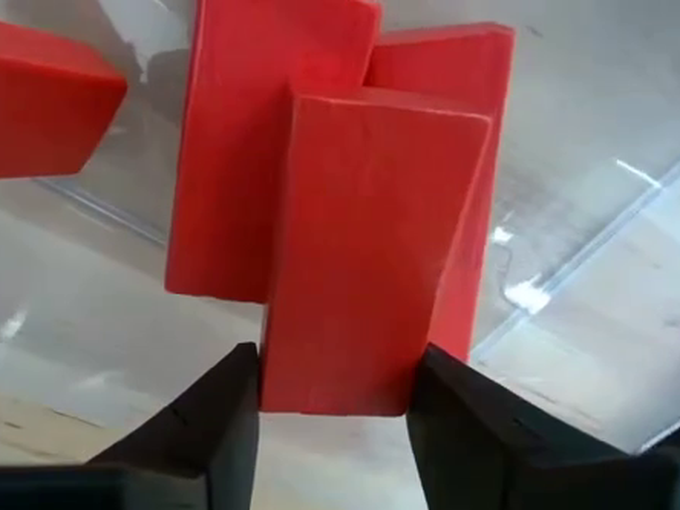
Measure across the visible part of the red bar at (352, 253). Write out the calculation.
True size ≈ 2.7 cm
Edges: (279, 243), (443, 267)
Size in the image = √((443 - 279)² + (267 - 243)²) = 166 px
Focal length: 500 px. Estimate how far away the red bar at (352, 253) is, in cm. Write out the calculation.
Depth = focal length × true size / size in the image = 500 × 2.7 / 166 = 8.1 cm
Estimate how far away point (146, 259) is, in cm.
14.3
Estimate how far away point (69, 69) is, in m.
0.088
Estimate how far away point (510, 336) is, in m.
0.169
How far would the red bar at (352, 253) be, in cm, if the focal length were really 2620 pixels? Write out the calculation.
Depth = focal length × true size / size in the image = 2620 × 2.7 / 166 = 42.6 cm
